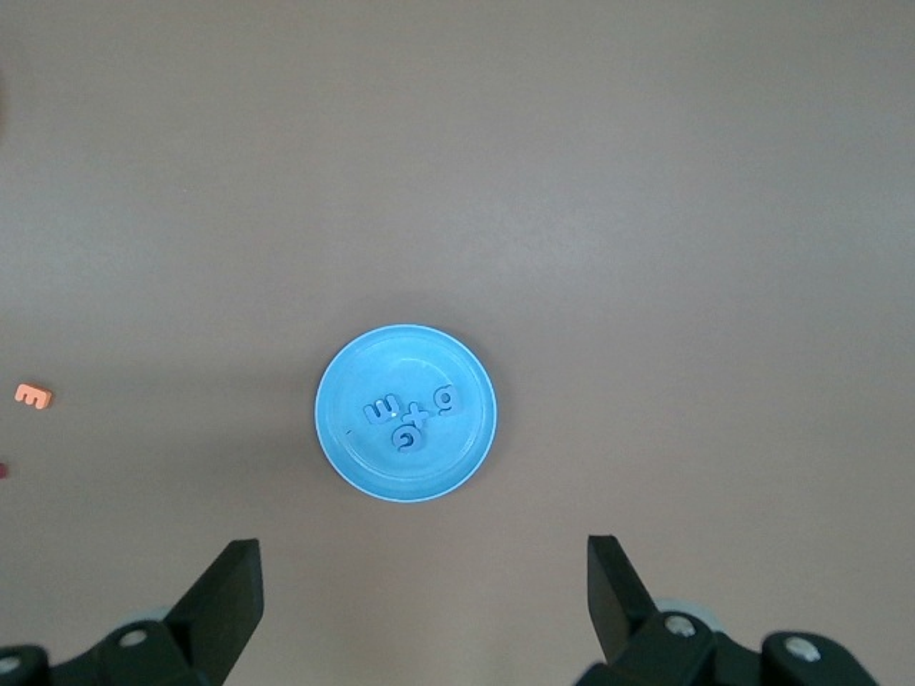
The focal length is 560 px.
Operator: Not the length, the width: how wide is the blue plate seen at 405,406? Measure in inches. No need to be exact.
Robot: Approximately 8 in.
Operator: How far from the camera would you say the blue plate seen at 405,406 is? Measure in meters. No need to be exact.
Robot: Somewhere near 0.62 m.
